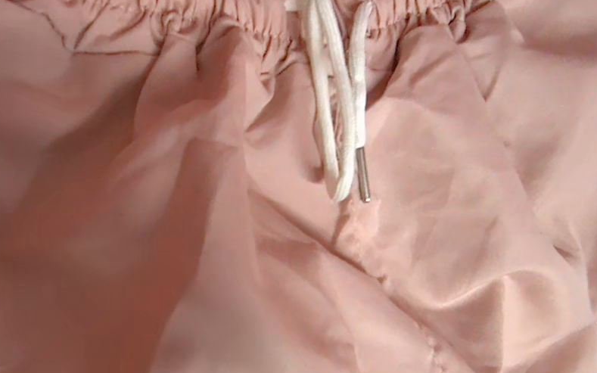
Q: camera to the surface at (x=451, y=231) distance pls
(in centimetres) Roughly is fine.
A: 22 cm
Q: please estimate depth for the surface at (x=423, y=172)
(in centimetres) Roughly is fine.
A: 22 cm
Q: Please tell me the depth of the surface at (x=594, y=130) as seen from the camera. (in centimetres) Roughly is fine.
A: 27 cm
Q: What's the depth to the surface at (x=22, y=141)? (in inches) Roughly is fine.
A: 6 in
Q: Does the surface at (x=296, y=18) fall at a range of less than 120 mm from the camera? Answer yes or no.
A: no
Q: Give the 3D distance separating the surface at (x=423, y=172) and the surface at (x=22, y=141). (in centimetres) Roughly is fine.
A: 15 cm
